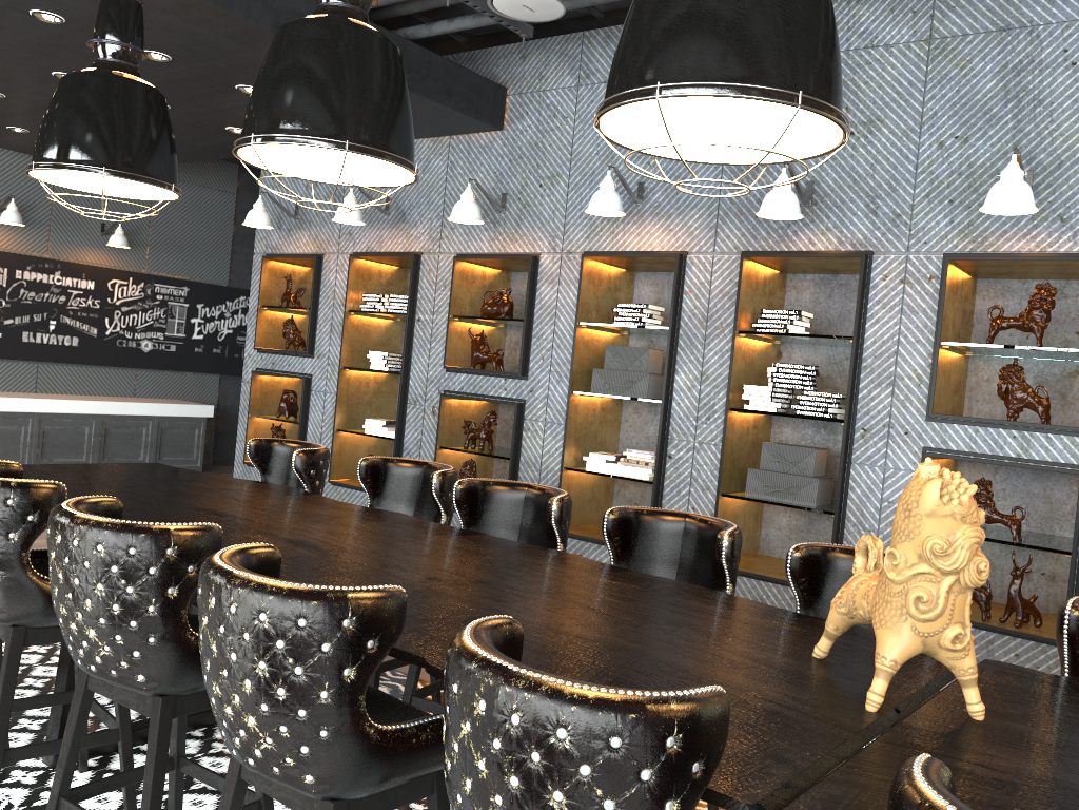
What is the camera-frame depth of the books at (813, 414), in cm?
522.3
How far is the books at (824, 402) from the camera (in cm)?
525.1
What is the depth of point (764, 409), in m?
5.360
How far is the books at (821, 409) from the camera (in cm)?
521.1
